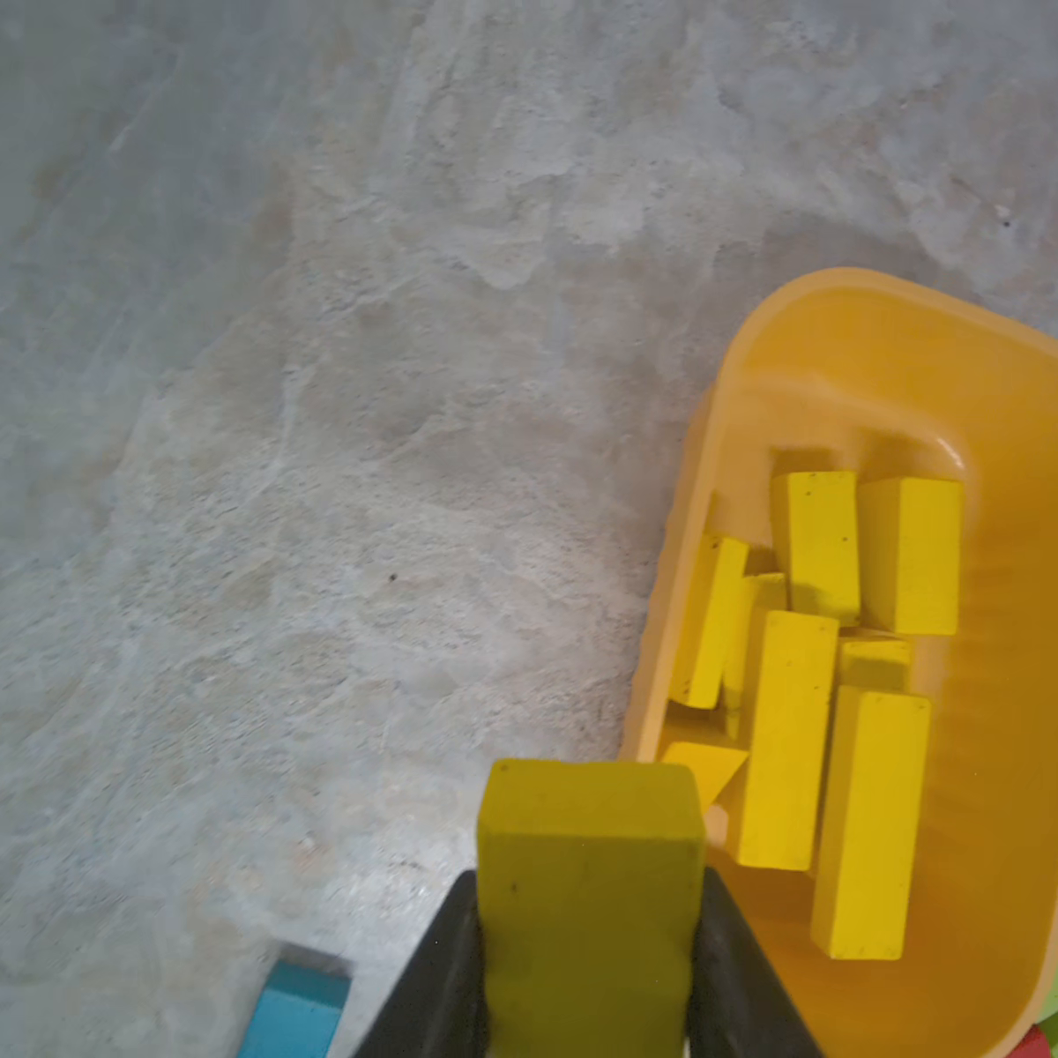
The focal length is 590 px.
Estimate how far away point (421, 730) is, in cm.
22.7
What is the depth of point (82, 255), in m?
0.21
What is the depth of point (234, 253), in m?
0.22
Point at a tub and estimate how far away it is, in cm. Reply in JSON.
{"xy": [1053, 697], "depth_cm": 21.6}
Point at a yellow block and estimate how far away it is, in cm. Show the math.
Position in the image: (587, 816)
Opposite edges: (478, 908), (699, 908)
Apparent size = 699 - 478 = 221 px
Physical size: about 2.8 cm
Depth = focal length * physical size / apparent size = 590 * 2.8 / 221 = 7.5 cm
